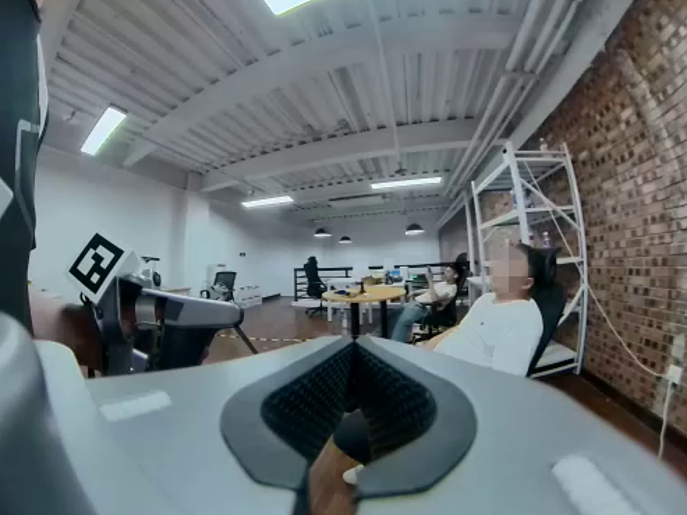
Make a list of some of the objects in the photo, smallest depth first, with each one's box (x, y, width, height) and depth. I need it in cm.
- black office chair: [213, 271, 24, 30]; 319.4 cm
- black office chair: [304, 262, 23, 53]; 376.2 cm

